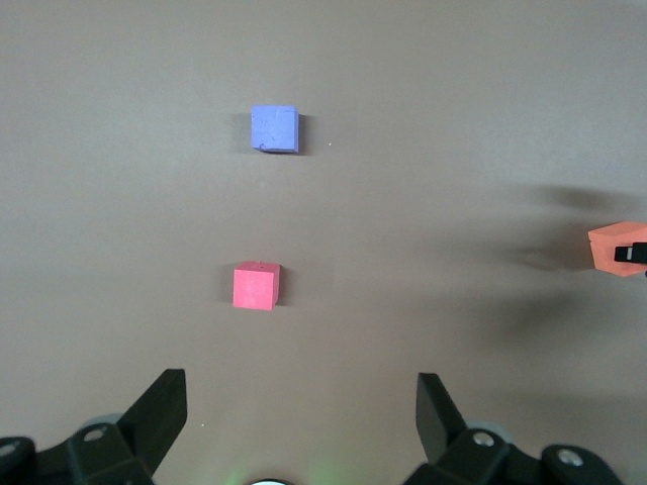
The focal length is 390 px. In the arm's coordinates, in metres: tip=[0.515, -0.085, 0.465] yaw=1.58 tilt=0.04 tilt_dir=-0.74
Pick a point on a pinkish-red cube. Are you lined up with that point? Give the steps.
Pinkish-red cube: at (255, 277)
Where the gripper would land: (329, 250)
Gap right in the image ≈ -0.109 m
Gap up in the image ≈ -0.031 m
Image right, in the arm's axes = (cos(yaw), sin(yaw)) = (cos(1.58), sin(1.58)) = (-0.009, 1.000)
Image up, in the arm's axes = (-sin(yaw), cos(yaw)) = (-1.000, -0.009)
Move = gap right * image right + gap up * image up = -0.109 * (-0.009, 1.000) + (-0.031) * (-1.000, -0.009) = (0.032, -0.109) m
New position = tip + move = (0.515, -0.085) + (0.032, -0.109) = (0.547, -0.194) m
Distance to move = sqrt(0.032^2 + (-0.109)^2) = 0.114 m
Lined up (within 0.02 m)? 0.114 >= 0.02, so no
